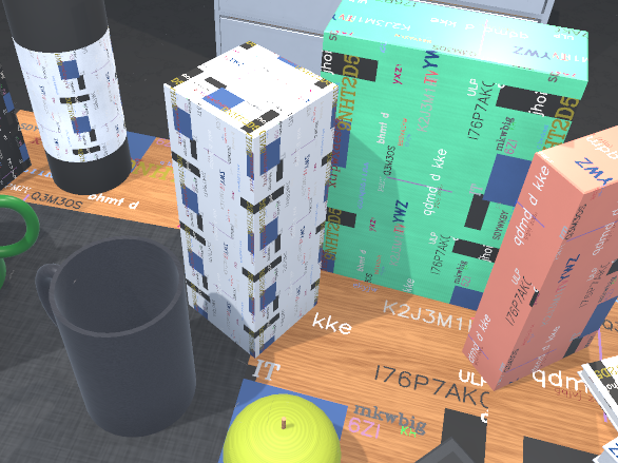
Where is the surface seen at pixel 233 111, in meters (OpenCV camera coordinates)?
(-0.042, -0.067, 0.368)

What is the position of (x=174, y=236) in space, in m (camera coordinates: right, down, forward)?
(-0.119, 0.005, 0.584)

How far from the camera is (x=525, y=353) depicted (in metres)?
0.471

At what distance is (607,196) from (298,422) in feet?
0.708

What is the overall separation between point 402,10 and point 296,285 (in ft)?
0.674

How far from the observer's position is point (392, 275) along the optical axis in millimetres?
544

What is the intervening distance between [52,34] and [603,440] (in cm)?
49.7

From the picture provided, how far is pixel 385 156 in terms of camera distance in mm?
464

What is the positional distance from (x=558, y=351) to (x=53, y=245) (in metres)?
0.418

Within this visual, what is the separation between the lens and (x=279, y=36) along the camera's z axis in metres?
1.849

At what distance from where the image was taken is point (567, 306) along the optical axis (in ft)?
1.473

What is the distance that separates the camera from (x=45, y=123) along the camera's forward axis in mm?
563

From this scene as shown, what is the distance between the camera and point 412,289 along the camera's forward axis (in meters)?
0.548

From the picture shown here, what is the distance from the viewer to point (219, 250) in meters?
0.446

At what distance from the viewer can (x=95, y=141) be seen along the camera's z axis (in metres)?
0.578

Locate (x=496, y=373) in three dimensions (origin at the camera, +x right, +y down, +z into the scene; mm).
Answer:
(133, 101, 481)
